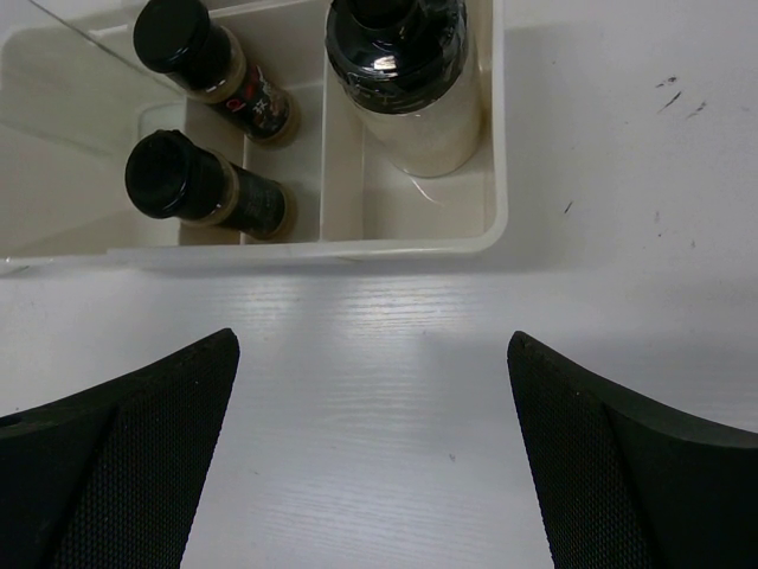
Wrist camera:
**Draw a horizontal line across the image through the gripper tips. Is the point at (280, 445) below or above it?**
below

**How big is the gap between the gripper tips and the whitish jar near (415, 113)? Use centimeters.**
roughly 10.7 cm

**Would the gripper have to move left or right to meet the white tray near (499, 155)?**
right

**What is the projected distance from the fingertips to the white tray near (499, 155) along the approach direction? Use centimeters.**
roughly 7.9 cm

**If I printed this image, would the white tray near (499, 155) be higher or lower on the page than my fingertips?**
higher

